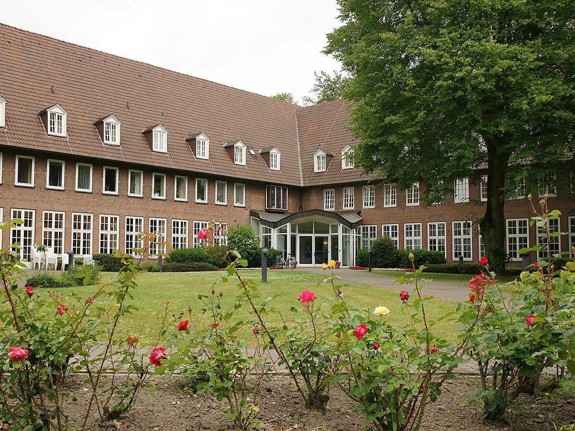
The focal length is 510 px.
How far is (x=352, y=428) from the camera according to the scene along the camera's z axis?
405 centimetres

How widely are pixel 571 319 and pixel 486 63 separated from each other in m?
17.5

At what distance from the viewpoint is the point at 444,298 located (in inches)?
571

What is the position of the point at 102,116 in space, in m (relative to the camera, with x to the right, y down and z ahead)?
(-10.88, -5.84, 30.19)

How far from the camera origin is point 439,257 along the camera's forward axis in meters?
33.6

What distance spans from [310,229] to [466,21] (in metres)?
18.9

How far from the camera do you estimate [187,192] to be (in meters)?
33.5

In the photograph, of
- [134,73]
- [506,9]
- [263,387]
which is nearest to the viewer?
[263,387]

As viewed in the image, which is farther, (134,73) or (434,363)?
(134,73)

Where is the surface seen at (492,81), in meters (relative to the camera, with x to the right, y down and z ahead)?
(7.56, -4.96, 18.98)

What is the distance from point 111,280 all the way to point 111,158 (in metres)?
26.9

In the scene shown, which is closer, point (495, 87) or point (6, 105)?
point (495, 87)

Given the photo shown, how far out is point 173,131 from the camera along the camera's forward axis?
33.8m

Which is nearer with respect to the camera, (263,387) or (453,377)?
(453,377)

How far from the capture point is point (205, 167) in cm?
3366

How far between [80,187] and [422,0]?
1999 centimetres

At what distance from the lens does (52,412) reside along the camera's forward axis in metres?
3.74

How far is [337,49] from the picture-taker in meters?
24.8

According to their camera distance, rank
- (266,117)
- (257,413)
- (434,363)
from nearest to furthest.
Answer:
(434,363), (257,413), (266,117)

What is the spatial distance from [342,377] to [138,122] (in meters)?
30.8

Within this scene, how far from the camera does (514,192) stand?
19984 mm

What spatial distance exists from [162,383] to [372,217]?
3319 centimetres

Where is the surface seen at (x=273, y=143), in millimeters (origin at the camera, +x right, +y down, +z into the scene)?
(-1097, -5561, 39906)
